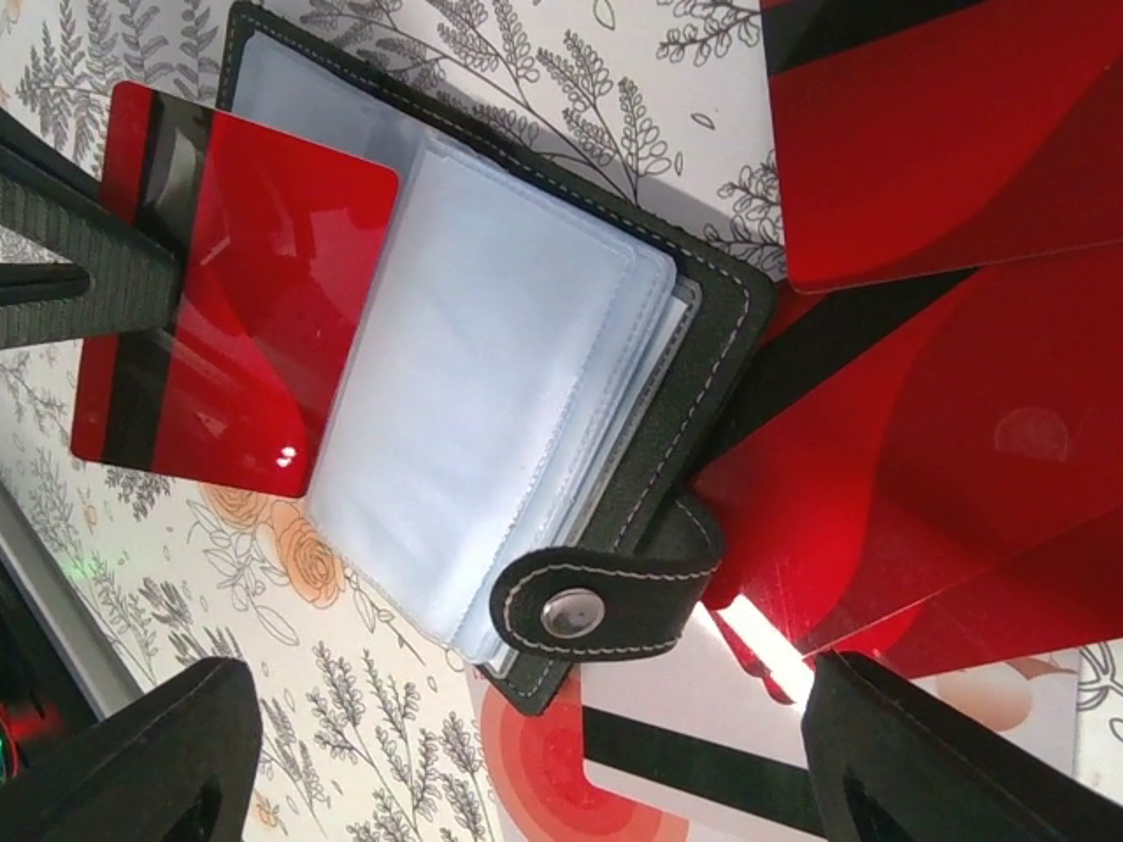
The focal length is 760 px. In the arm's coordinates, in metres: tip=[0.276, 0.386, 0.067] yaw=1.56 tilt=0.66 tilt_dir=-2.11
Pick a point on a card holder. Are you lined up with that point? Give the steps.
Card holder: at (590, 527)
Spot straight below the gripper: (642, 624)
Error right in the image: about -0.021 m
Error up in the image: about 0.008 m
Image right, in the arm's axes = (cos(yaw), sin(yaw)) = (cos(1.56), sin(1.56)) = (0.011, 1.000)
Image up, in the arm's axes = (-sin(yaw), cos(yaw)) = (-1.000, 0.011)
Move = error right * image right + error up * image up = -0.021 * (0.011, 1.000) + 0.008 * (-1.000, 0.011) = (-0.008, -0.021) m
New position = tip + move = (0.276, 0.386) + (-0.008, -0.021) = (0.268, 0.365) m
Distance to move = sqrt((-0.008)^2 + (-0.021)^2) = 0.022 m
Lined up (within 0.02 m)? 0.022 >= 0.02, so no
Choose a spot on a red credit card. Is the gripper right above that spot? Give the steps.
Red credit card: at (202, 393)
Spot straight below the gripper: (642, 624)
Error right in the image: about -0.103 m
Error up in the image: about 0.033 m
Image right, in the arm's axes = (cos(yaw), sin(yaw)) = (cos(1.56), sin(1.56)) = (0.011, 1.000)
Image up, in the arm's axes = (-sin(yaw), cos(yaw)) = (-1.000, 0.011)
Move = error right * image right + error up * image up = -0.103 * (0.011, 1.000) + 0.033 * (-1.000, 0.011) = (-0.034, -0.103) m
New position = tip + move = (0.276, 0.386) + (-0.034, -0.103) = (0.242, 0.283) m
Distance to move = sqrt((-0.034)^2 + (-0.103)^2) = 0.108 m
Lined up (within 0.02 m)? 0.108 >= 0.02, so no
